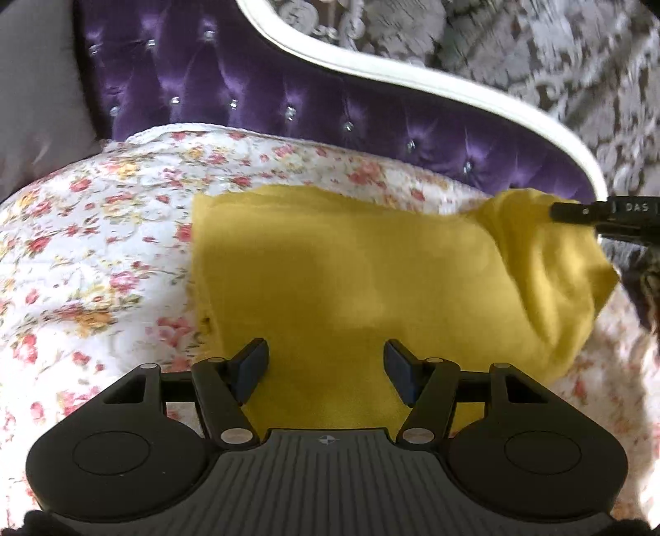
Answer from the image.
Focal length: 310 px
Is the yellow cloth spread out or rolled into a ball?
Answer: Mostly spread out
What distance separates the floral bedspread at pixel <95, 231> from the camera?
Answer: Estimated at 20.4 cm.
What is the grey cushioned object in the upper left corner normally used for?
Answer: It is normally used for resting the head or supporting the body.
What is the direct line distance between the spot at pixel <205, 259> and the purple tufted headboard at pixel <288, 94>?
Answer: Somewhere around 32.9 cm.
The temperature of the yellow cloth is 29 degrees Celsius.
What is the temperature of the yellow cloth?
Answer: The temperature of the yellow cloth is 29 degrees Celsius.
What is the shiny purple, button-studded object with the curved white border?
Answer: It is a tufted headboard.
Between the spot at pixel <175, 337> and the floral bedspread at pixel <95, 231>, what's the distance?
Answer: Best guess: 13.8 cm.
